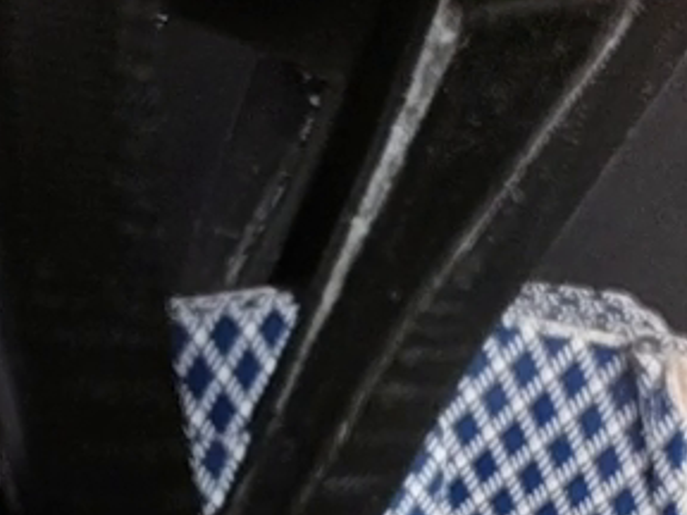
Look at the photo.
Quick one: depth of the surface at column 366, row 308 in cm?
Its depth is about 5.8 cm.
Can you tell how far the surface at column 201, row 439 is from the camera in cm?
Depth: 6.0 cm.
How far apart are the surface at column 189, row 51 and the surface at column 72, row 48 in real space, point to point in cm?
~23.1 cm
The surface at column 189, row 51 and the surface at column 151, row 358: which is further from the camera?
The surface at column 189, row 51 is the farther one.
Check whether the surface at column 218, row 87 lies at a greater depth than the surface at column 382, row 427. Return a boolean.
true
